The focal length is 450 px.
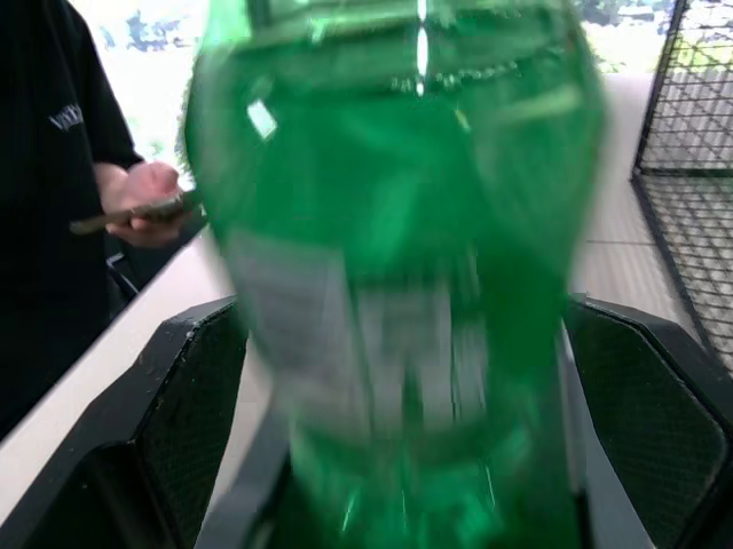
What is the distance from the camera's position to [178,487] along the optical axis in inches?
2.52

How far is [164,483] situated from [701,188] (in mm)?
427

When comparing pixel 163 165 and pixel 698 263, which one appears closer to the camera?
pixel 698 263

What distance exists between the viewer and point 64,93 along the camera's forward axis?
20.20 inches

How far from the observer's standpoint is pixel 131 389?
0.063 m

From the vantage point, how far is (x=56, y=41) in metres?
0.496

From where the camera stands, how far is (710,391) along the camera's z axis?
60mm

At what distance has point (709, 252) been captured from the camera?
0.972 ft

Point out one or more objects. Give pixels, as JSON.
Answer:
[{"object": "bottle", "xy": [400, 251]}, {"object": "person", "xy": [47, 195]}]

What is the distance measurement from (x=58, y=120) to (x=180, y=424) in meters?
0.586

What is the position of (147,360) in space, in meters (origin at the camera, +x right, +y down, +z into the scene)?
(-0.033, 0.013, 0.068)

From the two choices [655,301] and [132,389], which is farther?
[655,301]

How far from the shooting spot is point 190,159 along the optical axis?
7.2 cm

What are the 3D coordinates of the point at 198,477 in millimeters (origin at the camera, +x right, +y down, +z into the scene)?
(-26, 32, 70)

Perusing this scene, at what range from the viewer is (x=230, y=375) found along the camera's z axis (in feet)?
0.273

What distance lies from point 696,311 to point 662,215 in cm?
10.8

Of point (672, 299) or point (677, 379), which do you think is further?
point (672, 299)

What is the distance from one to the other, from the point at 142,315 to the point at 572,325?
292 mm
